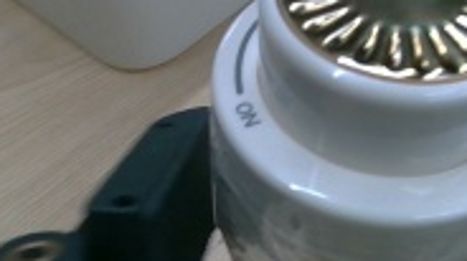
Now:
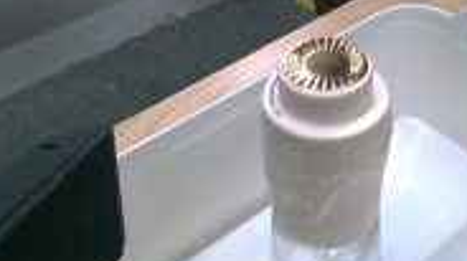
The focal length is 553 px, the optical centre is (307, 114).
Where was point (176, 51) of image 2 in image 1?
out of view
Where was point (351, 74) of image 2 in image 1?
moved
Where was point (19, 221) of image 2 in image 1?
on the gripper
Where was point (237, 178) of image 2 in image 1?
out of view
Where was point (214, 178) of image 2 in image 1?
out of view
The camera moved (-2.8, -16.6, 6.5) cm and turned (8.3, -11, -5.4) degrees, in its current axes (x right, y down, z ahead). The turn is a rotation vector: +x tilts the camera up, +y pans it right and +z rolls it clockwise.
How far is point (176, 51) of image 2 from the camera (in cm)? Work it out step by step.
Match in image 1: out of view, so can't triangulate
Depth ≈ 150.8 cm
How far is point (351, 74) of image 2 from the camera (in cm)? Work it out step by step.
Match in image 1: it moved, so can't triangulate
Depth ≈ 17.6 cm
